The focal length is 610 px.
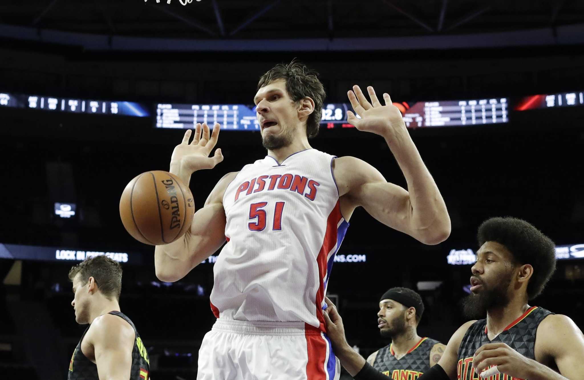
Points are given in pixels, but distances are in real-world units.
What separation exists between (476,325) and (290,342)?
1210mm

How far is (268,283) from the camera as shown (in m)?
2.35

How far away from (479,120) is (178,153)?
38.2 ft

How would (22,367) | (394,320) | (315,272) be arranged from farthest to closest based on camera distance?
1. (22,367)
2. (394,320)
3. (315,272)

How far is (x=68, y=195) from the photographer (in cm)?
1602

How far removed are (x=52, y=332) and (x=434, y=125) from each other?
10.3 meters

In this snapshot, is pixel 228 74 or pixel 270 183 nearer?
pixel 270 183

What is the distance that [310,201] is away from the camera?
2.53 m

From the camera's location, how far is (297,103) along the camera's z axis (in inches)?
109

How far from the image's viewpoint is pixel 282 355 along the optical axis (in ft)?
7.59

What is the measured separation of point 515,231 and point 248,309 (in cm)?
142

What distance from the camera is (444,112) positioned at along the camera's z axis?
13.6m

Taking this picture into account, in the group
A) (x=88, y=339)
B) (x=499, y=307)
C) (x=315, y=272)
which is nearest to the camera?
(x=315, y=272)

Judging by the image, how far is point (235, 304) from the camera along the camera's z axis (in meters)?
2.46

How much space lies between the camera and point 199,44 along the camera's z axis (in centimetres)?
1612

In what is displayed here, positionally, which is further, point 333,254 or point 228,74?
point 228,74

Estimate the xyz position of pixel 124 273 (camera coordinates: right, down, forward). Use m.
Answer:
(-4.55, 2.27, 16.66)

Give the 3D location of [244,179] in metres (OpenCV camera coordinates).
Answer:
(-0.21, -0.05, 2.75)

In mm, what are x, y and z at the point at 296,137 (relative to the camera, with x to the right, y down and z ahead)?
(19, -236, 2775)

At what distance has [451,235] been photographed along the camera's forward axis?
14555 millimetres

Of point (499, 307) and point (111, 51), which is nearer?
point (499, 307)

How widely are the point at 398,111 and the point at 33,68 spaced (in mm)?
14992

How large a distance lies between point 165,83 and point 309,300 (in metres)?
14.4
